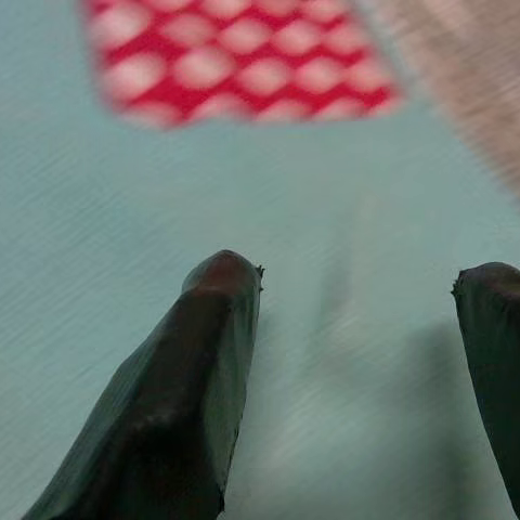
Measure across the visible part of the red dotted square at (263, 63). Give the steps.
Physical span ≈ 11.8 cm
Edge pixels: (98, 63), (378, 63)
Span in the image = 378 − 98 = 280 px
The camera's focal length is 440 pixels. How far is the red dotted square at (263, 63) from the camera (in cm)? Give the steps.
Depth = focal length × physical span / span in the image = 440 × 11.8 / 280 = 18.5 cm
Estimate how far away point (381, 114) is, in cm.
18.0
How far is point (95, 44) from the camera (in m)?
0.151
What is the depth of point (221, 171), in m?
0.135
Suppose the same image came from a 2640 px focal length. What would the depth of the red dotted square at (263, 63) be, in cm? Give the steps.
Depth = focal length × physical span / span in the image = 2640 × 11.8 / 280 = 111.3 cm
